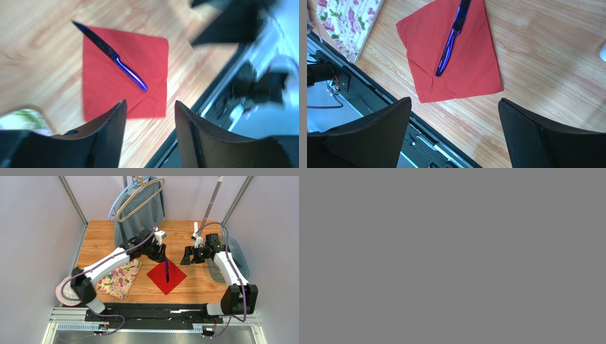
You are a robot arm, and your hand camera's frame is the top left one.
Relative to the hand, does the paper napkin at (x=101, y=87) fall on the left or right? Left, that's it.
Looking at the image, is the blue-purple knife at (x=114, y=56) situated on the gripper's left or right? It's left for the blue-purple knife at (x=114, y=56).
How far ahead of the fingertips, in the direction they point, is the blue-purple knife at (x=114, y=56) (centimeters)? Approximately 18.3 cm.
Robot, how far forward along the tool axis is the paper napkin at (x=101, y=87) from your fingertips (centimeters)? 12.6 cm along the approach axis.
